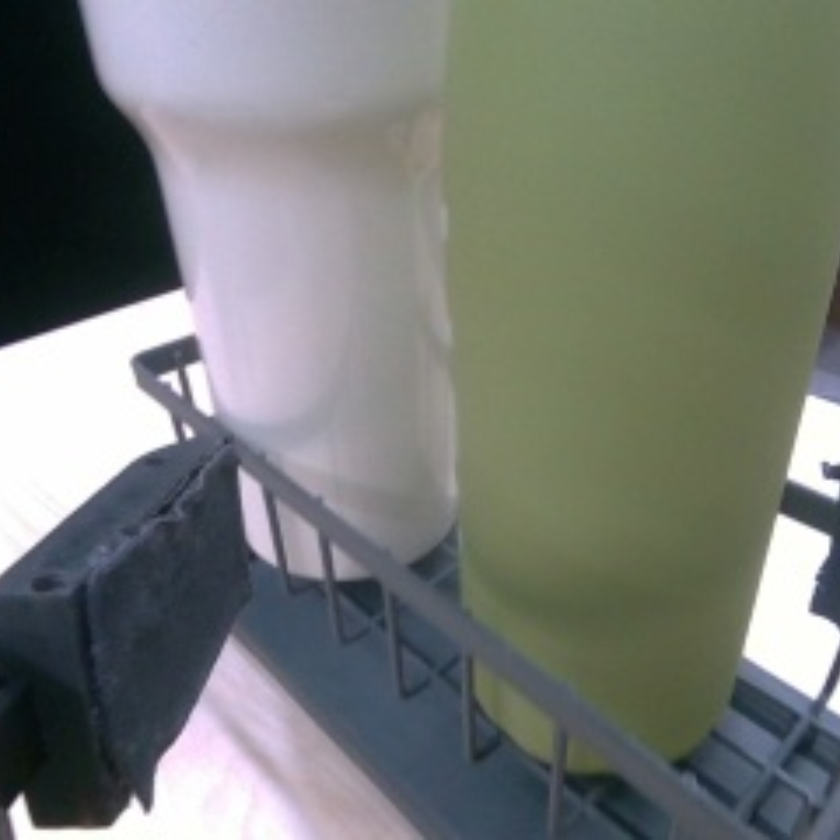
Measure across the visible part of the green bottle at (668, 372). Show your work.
True size ~ 6.1 cm
Opposite edges: (456, 360), (805, 381)
Apparent size = sqrt((805 - 456)**2 + (381 - 360)**2) = 350 px
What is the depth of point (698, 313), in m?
0.113
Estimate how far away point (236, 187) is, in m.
0.170
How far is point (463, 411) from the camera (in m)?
0.149
